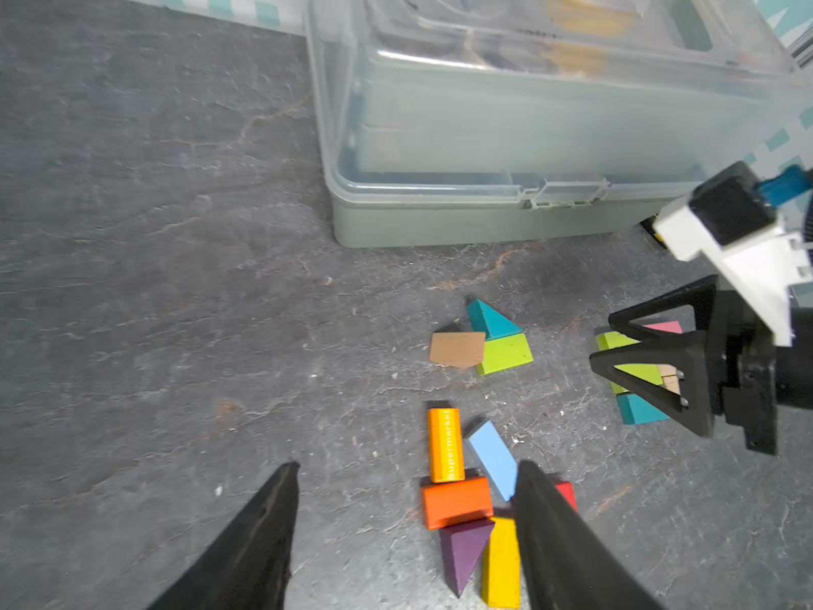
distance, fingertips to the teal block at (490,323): 26.8 cm.
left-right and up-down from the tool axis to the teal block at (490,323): Right by 8.7 cm; down by 9.2 cm.
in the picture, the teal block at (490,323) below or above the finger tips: Above.
